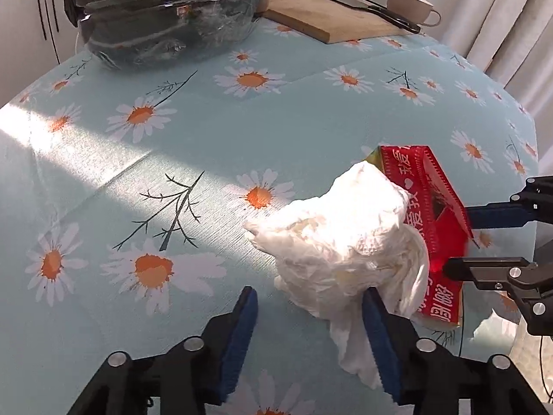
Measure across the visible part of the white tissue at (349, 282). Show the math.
Actual size ≈ 6.2 cm
Endpoints: (304, 308), (423, 241)
Size in the image = √((423 − 304)² + (308 − 241)²) = 137 px
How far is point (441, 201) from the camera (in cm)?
14.4
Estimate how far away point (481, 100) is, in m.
0.337
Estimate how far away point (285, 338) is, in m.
0.122
